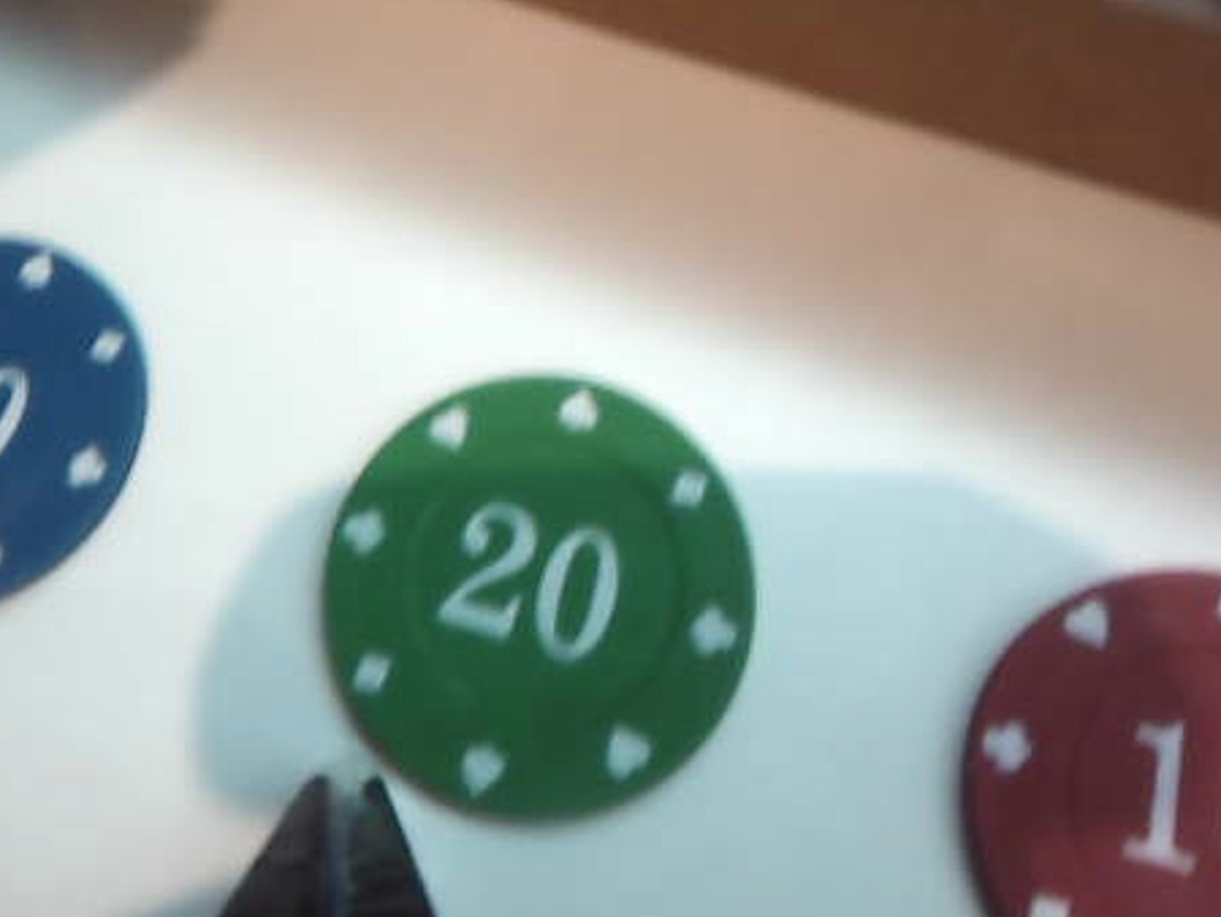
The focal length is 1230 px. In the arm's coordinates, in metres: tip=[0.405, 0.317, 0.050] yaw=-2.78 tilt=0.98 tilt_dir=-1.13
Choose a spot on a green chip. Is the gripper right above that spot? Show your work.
Green chip: at (541, 592)
Spot straight below the gripper: (372, 790)
Offset right in the image ≈ 0.015 m
Offset up in the image ≈ 0.017 m
Image right, in the arm's axes = (cos(yaw), sin(yaw)) = (cos(-2.78), sin(-2.78)) = (-0.935, -0.354)
Image up, in the arm's axes = (-sin(yaw), cos(yaw)) = (0.354, -0.935)
Move = offset right × image right + offset up × image up = 0.015 × (-0.935, -0.354) + 0.017 × (0.354, -0.935) = (-0.008, -0.021) m
Target = tip + move = (0.405, 0.317) + (-0.008, -0.021) = (0.397, 0.296) m
Length of the move = √((-0.008)² + (-0.021)²) = 0.022 m
Lined up (within 0.02 m)? 0.022 ≥ 0.02, so no
